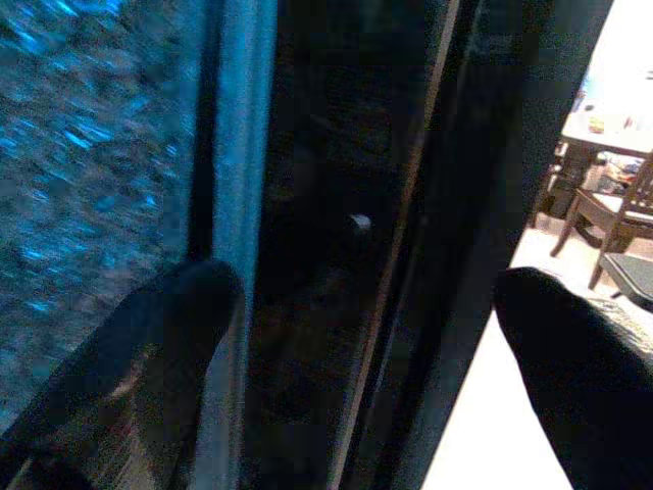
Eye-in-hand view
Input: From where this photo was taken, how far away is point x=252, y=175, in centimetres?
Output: 10
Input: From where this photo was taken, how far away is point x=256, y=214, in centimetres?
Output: 10
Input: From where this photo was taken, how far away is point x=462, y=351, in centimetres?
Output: 11
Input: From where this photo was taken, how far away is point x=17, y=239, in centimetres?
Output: 9
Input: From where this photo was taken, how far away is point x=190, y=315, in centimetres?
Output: 8
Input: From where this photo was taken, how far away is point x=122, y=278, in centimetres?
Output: 10
